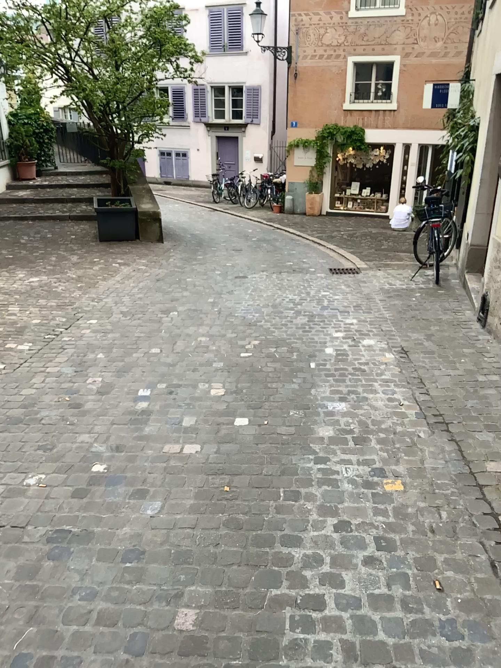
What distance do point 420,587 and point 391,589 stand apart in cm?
11

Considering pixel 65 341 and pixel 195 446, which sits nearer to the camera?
pixel 195 446

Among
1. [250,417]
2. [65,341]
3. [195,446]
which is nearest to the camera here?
[195,446]

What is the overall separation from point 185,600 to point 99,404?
5.78 feet

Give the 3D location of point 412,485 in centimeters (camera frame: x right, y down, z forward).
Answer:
(75, 73, 258)

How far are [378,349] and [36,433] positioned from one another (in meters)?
2.54

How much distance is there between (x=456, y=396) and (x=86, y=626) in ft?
8.32

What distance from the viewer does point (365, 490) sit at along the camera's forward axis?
101 inches

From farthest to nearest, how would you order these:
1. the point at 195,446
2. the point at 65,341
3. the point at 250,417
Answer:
the point at 65,341 → the point at 250,417 → the point at 195,446

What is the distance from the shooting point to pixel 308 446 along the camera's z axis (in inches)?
116

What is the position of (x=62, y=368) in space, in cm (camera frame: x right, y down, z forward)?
(-137, 30, 410)

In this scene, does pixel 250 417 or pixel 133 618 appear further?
pixel 250 417

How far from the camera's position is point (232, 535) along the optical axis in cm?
228

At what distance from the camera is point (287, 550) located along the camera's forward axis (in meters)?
2.18

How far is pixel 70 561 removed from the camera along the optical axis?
2.15 m

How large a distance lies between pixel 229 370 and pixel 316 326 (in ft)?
4.02

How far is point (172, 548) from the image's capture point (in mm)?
2211

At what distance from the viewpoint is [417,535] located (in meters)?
2.25

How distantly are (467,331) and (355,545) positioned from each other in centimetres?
296

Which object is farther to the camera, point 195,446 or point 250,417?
point 250,417

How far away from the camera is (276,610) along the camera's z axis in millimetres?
1903

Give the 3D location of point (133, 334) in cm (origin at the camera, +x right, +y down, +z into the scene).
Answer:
(-100, 6, 480)

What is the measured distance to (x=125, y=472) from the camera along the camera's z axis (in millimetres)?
2744
